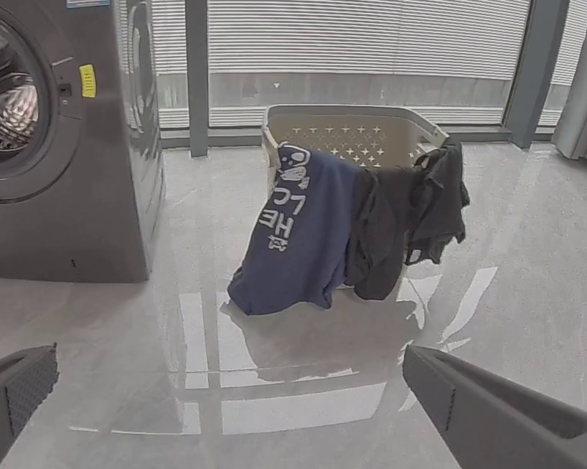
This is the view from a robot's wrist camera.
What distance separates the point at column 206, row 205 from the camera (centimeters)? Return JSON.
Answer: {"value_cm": 109.1}
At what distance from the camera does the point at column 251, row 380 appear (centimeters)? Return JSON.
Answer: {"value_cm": 68.2}
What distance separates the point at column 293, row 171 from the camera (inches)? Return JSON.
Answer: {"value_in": 24.8}
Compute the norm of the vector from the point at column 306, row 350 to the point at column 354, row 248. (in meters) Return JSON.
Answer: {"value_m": 0.223}
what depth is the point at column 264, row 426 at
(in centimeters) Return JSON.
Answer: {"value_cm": 61.6}
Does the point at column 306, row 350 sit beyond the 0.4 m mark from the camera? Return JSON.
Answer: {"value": true}
